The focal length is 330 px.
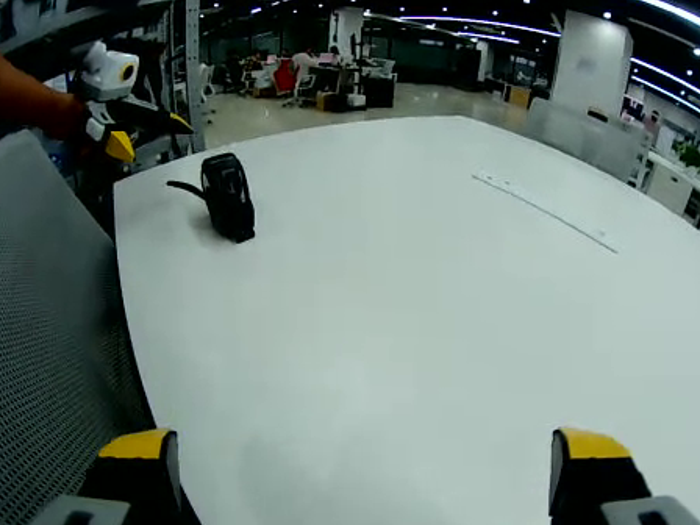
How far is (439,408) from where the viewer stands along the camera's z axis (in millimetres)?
206

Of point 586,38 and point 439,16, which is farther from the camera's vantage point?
point 439,16

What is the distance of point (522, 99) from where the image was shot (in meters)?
5.27

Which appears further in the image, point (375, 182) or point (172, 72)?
point (172, 72)

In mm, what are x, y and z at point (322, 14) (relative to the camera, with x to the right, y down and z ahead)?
(-618, -5010, 5290)

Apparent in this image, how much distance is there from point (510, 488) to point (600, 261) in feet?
1.20

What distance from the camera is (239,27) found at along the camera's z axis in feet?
16.98

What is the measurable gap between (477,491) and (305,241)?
0.976 ft

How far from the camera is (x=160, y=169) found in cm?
59.1

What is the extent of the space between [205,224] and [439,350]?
0.32 meters

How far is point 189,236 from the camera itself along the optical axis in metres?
0.37

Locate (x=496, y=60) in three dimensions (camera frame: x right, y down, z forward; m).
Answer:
(2.920, -4.227, 5.396)

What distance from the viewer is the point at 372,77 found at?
15.472ft

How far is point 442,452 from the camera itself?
0.18 metres

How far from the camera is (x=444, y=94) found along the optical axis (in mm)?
5500

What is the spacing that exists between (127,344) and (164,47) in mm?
1329

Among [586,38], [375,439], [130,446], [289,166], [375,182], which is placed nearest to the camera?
[130,446]

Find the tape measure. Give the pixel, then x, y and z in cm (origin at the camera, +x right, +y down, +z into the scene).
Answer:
(228, 196), at (-13.6, -7.5, 34.8)
